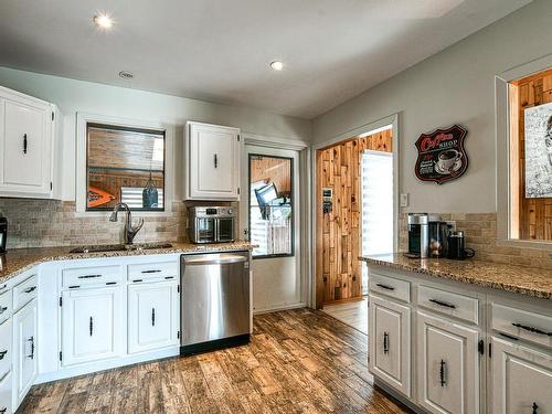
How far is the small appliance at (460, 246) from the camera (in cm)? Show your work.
Edges: (461, 230), (461, 259)
True span ≈ 20.9 cm
Apparent span = 259 − 230 = 29 px
Focal length ≈ 300 px
Distance = focal length × true span ÷ apparent span = 300 × 20.9 ÷ 29 = 216.2 cm
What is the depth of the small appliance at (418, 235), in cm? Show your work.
Edges: (418, 213), (418, 257)
True span ≈ 33.8 cm
Apparent span = 257 − 213 = 44 px
Distance = focal length × true span ÷ apparent span = 300 × 33.8 ÷ 44 = 230.5 cm
